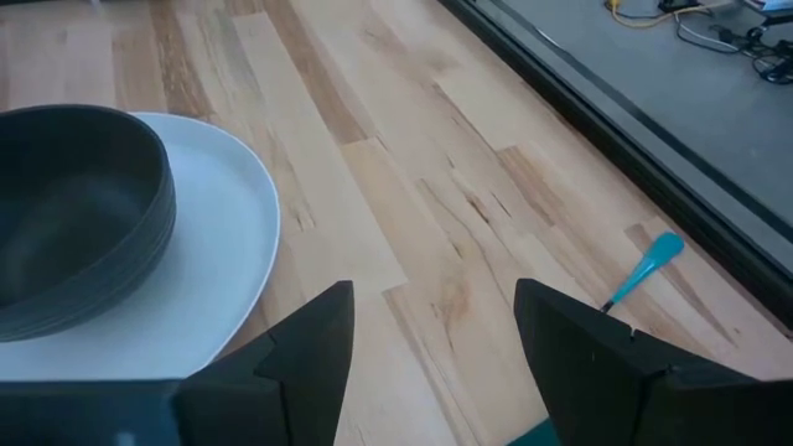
**Which side border of the image, right or left, has more space between it and the plate at (164,333)?
A) left
B) right**
B)

**Turning the photo upside down by spinning it 180 degrees, on which side would the plate at (164,333) appear, left or right?
A) right
B) left**
A)

